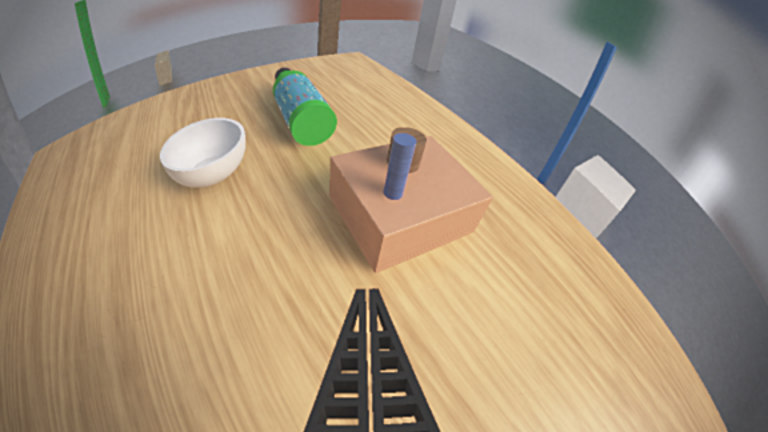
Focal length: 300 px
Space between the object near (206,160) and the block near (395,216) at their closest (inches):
3.8
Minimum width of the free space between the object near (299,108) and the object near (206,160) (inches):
2.1
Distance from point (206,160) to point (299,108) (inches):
5.0
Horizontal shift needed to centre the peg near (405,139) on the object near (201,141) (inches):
8.2
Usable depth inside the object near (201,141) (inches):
1.6
